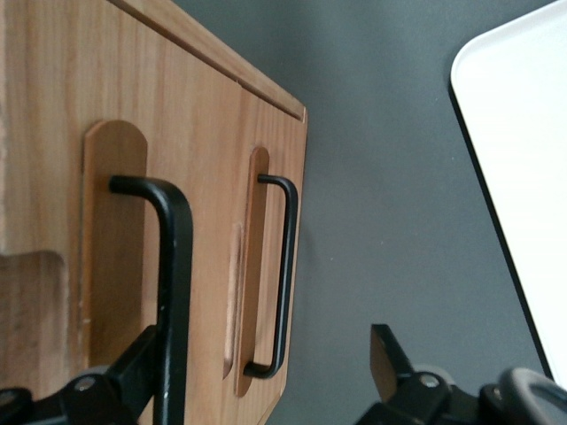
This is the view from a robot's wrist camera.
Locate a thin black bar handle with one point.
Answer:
x=174, y=266
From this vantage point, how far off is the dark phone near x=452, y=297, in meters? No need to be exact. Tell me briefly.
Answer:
I don't see the dark phone anywhere in the frame.
